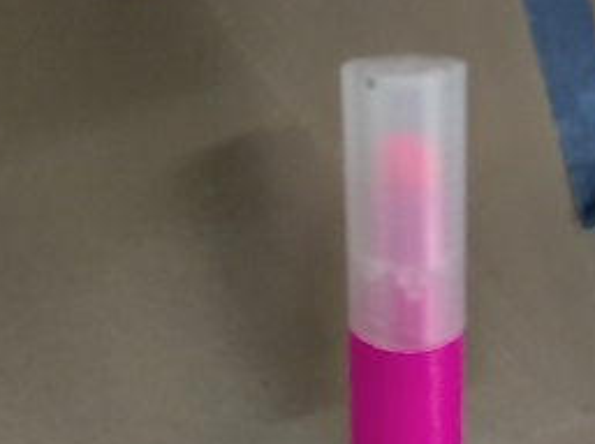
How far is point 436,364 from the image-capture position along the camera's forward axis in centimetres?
14.2

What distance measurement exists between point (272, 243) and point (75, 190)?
3.0 cm

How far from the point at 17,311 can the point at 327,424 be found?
51 mm

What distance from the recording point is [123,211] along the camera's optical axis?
161 mm

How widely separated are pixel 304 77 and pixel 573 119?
0.042 metres

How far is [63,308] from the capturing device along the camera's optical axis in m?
0.164

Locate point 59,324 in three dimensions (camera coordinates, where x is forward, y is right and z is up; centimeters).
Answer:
(16.5, -3.6, -1.6)

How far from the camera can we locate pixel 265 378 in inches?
6.70

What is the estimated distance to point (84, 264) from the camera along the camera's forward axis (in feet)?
0.534

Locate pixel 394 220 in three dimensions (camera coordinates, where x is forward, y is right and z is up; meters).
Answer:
(0.137, 0.012, 0.000)

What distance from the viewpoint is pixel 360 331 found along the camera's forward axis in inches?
5.62

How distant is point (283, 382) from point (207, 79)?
1.94 inches

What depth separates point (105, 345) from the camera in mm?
167

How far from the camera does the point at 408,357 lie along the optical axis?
0.140m

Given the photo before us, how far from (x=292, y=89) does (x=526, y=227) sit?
0.141 feet

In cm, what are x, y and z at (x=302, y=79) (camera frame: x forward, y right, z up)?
(15.8, 0.1, 2.1)

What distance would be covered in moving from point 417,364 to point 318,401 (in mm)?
35

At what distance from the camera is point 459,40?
0.159m
